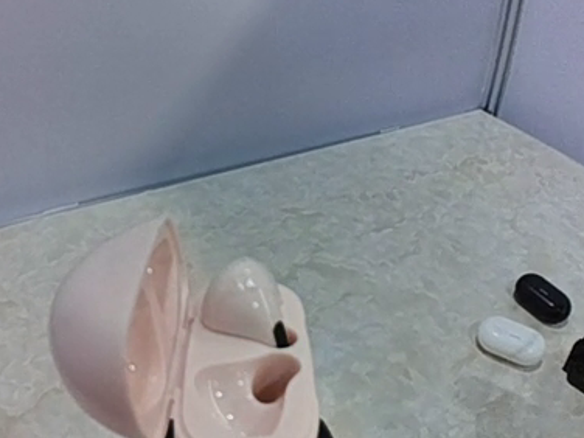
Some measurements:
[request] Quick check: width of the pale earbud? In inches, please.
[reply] 0.5 in
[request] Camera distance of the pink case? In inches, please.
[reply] 2.7 in
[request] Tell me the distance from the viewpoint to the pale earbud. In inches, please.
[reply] 3.3 in
